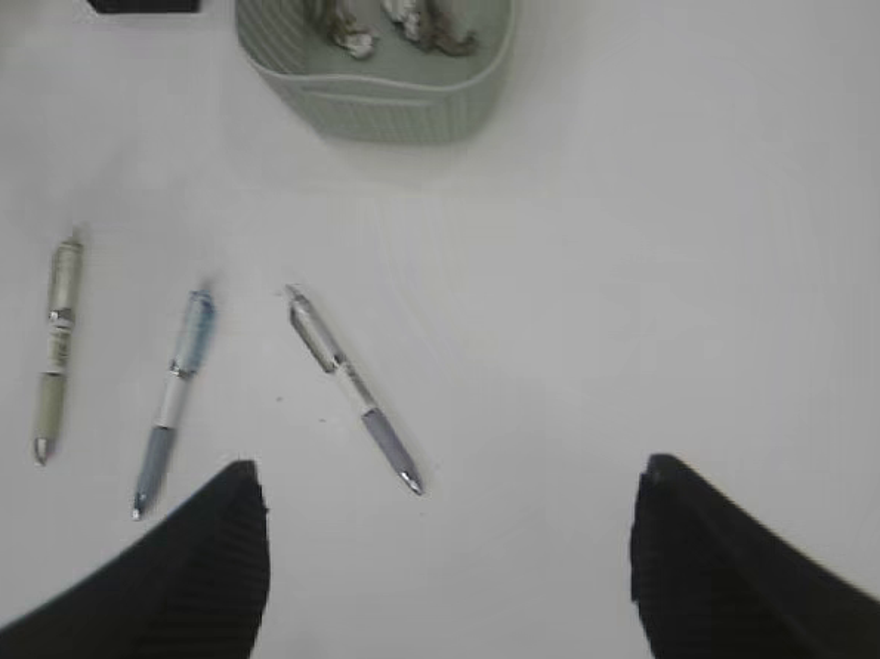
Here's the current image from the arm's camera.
Is the gripper to the left of the blue pen at [172, 399] in the image?

no

from the fingertips, is the grey pen at [351, 387] under 80 cm away

yes

Should you shift left or right to be lined up with the green pen at [56, 347]?

left

How far forward until the jaws are level with the blue pen at [172, 399]? Answer in centimeters.

about 28.4 cm

How far ahead along the tool axis is the green pen at [56, 347] from the TCP? Answer in centimeters.

about 30.8 cm

